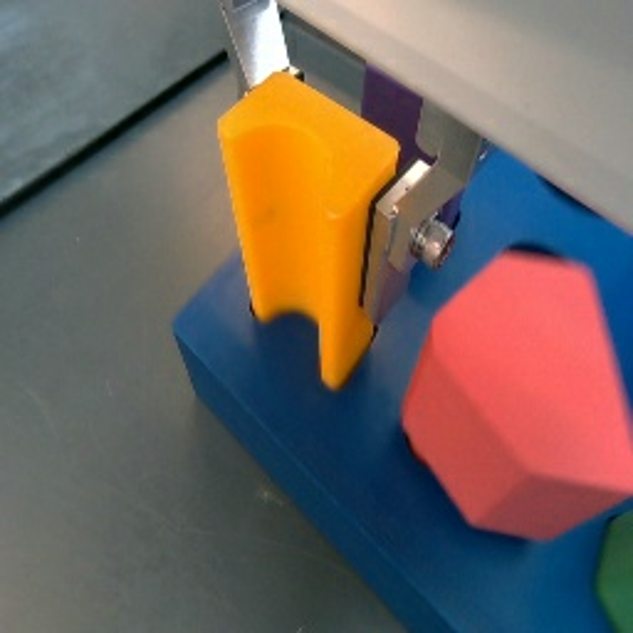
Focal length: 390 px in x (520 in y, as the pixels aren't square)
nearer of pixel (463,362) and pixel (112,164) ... pixel (463,362)
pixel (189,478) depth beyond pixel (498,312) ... 7.8 cm
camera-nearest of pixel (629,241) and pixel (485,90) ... pixel (485,90)
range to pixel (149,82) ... 30.9 cm
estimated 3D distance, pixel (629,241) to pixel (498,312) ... 14.2 cm
